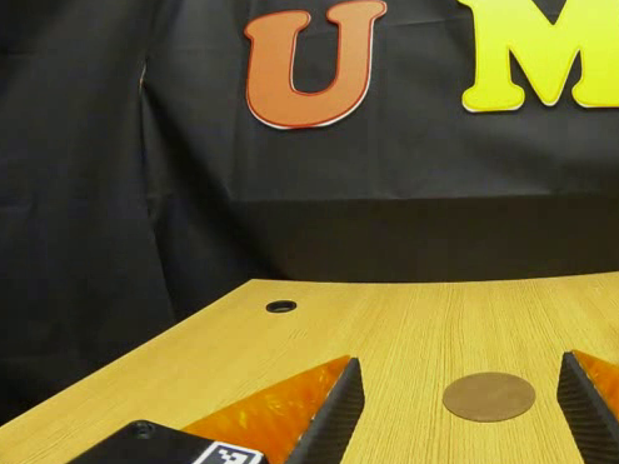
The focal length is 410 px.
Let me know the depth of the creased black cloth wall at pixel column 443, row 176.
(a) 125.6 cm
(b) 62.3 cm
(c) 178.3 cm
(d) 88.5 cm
b
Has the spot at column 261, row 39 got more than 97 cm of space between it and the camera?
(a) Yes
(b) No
b
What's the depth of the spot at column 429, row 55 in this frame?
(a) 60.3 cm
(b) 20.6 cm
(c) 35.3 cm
a
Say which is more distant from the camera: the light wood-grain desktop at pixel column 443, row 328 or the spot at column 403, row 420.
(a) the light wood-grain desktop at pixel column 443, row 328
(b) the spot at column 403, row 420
a
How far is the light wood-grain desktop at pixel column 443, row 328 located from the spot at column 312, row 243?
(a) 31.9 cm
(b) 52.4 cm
a
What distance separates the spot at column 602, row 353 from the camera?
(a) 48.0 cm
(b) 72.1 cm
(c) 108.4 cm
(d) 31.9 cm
d
